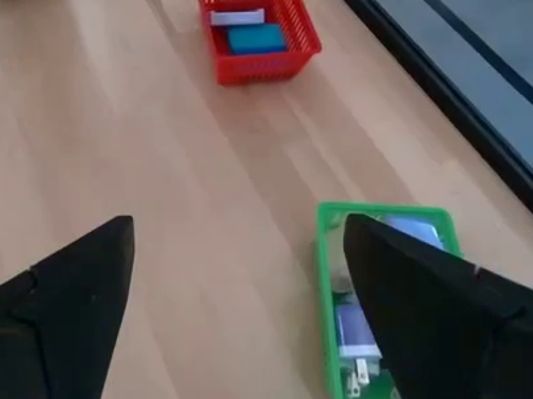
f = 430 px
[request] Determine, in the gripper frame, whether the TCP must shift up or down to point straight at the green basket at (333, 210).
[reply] Move the gripper down.
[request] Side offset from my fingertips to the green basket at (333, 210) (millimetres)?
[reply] It comes to 95 millimetres to the right.
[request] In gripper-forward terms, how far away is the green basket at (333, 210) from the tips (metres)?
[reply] 0.219 metres ahead.
